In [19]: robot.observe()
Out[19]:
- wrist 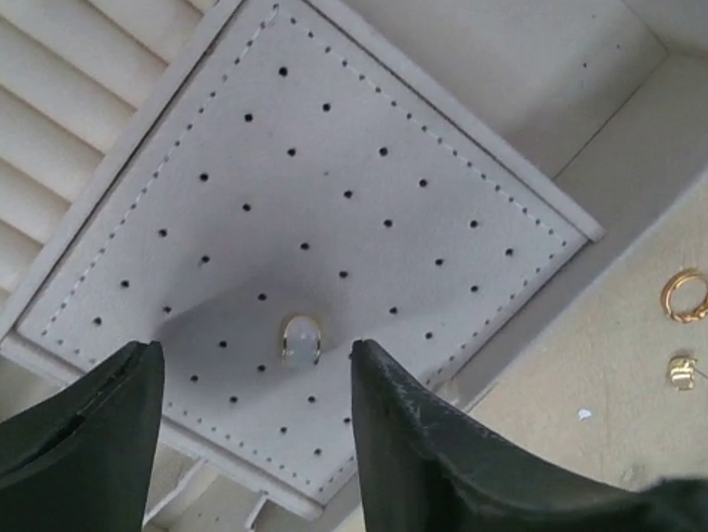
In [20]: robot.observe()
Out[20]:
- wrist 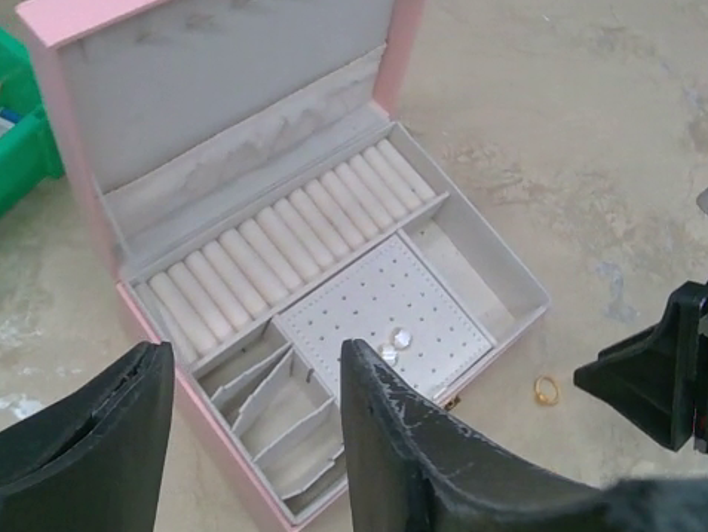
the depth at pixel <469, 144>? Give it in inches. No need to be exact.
~23 inches
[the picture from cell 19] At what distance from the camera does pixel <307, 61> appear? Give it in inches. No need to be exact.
~5 inches
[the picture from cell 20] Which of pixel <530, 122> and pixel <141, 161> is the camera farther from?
Pixel <530, 122>
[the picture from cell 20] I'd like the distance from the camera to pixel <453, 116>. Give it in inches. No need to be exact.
~23 inches
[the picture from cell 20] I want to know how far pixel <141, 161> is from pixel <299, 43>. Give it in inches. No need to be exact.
~4 inches
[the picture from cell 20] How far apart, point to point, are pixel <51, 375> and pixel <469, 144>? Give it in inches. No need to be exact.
~15 inches
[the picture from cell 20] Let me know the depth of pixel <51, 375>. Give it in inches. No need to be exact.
~16 inches
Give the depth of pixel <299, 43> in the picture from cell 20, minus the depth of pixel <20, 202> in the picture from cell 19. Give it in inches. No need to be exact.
8 inches
